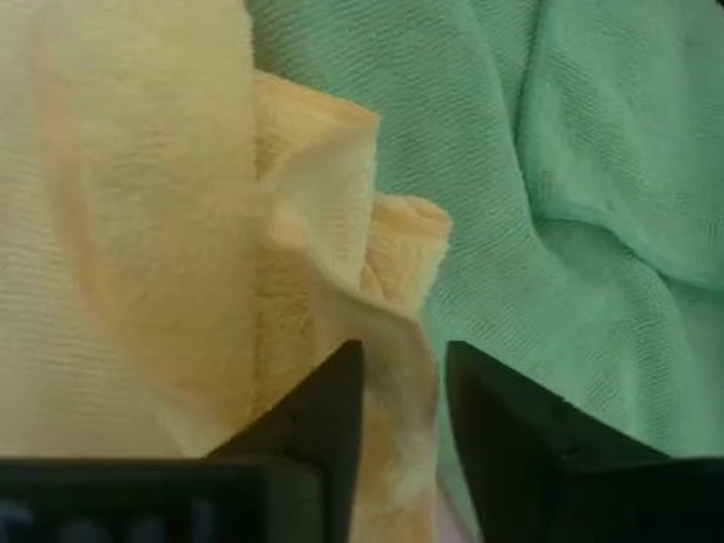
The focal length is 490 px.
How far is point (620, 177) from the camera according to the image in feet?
0.590

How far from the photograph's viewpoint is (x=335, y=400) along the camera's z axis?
7.4 centimetres

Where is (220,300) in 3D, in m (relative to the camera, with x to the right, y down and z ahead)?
(-0.033, 0.007, 0.116)

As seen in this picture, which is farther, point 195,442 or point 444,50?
point 444,50

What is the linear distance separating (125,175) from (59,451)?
0.226ft

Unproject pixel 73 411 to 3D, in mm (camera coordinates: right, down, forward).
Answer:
(-70, 34, 117)

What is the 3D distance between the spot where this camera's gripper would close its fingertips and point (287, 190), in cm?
4.8

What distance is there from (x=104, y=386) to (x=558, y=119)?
163 mm

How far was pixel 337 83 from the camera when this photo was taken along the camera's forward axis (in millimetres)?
135

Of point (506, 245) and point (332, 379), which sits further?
point (506, 245)

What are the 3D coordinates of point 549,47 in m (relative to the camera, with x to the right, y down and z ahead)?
(0.065, -0.078, 0.170)

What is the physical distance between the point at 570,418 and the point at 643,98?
0.540ft

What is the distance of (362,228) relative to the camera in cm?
12.5

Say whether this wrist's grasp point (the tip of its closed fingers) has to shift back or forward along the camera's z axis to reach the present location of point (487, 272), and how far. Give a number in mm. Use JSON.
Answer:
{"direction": "forward", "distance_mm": 52}

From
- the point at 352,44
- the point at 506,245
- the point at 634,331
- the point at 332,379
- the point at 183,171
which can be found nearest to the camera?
the point at 332,379

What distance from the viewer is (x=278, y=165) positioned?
117 millimetres

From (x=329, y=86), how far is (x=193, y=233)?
0.056 m

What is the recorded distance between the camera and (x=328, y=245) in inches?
4.74

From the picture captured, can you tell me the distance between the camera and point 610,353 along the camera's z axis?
0.185m

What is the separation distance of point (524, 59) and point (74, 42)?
0.137m

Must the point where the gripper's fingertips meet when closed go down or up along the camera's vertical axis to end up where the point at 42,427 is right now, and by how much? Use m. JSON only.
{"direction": "down", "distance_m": 0.018}

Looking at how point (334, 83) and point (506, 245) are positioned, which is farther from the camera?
point (506, 245)

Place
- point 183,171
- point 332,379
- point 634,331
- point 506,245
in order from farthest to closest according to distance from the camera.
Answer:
point 634,331 → point 506,245 → point 183,171 → point 332,379

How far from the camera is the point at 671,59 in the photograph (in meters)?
0.191

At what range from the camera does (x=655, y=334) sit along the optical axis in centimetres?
19.1

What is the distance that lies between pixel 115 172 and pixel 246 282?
3.8cm

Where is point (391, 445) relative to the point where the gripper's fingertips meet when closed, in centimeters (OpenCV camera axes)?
(-0.3, 2.4, 1.3)
